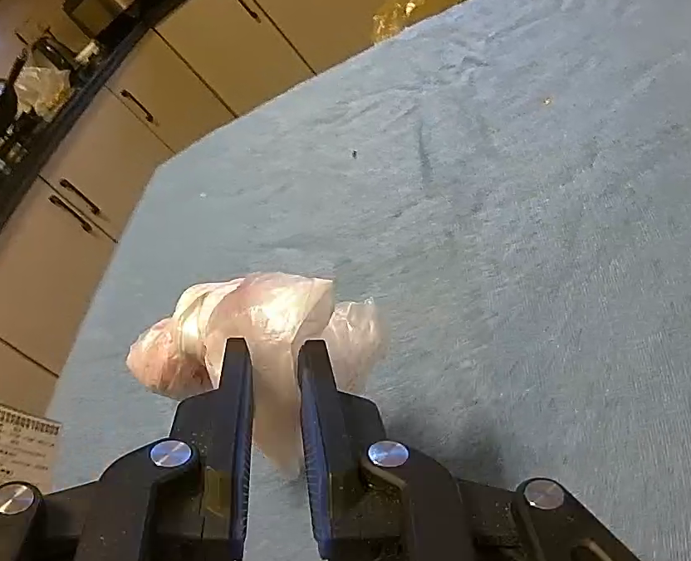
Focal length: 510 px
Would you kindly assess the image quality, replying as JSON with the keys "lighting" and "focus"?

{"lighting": "warm indoor light, adequate", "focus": "slightly soft"}

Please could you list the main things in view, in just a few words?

Gripper, plastic bag, blue surface, cabinets, countertop, printed label.

Who's farther from the camera here, the point @ (3, 450) or the point at (573, 288)?

point at (573, 288)

In this image, which is closer: the point at (350, 498) or the bag @ (252, 321)?

point at (350, 498)

Which object lies further away from the lens, the point at (474, 74) or the point at (60, 146)?

point at (60, 146)

Need depth of the point at (329, 56) from the camera. Use cm. Leave out the unit.

151.9

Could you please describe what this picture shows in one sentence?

A black two-fingered gripper is positioned at a crumpled, whitish translucent plastic bag on a blue cloth-like surface, with kitchen cabinets in the background.

